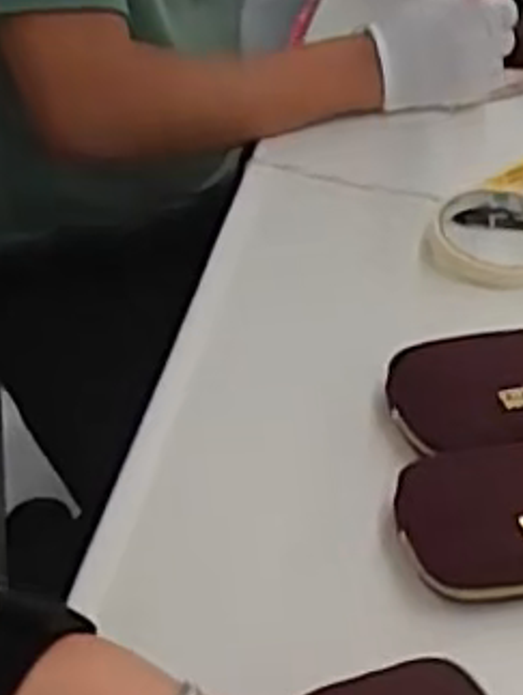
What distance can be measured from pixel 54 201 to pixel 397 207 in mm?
446

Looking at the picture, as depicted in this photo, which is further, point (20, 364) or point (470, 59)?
point (20, 364)

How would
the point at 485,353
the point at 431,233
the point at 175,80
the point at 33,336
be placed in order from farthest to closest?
the point at 33,336
the point at 175,80
the point at 431,233
the point at 485,353

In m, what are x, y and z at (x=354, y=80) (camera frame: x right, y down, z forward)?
(0.071, -0.204, 0.933)

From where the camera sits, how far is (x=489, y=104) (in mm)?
966

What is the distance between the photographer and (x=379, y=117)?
94.1 centimetres

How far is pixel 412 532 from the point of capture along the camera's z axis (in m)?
0.554

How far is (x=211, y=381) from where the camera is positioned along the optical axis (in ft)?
2.503

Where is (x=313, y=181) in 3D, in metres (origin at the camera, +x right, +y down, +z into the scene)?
(0.037, -0.118, 0.865)

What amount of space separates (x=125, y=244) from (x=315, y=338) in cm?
31.7

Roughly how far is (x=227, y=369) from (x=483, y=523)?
26.3cm

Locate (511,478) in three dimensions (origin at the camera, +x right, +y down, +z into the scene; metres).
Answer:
(0.118, 0.062, 0.563)

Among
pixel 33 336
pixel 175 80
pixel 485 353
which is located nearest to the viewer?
pixel 485 353

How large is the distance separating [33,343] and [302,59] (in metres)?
0.359

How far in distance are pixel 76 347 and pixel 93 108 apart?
0.815 ft

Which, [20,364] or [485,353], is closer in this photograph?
[485,353]

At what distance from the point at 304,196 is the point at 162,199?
12.33 inches

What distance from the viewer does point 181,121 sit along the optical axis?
903 mm

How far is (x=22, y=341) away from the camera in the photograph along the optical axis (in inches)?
43.01

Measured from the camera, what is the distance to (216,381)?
76.3 cm

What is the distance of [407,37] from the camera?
3.026ft

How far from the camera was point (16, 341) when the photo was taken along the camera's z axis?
3.599 feet
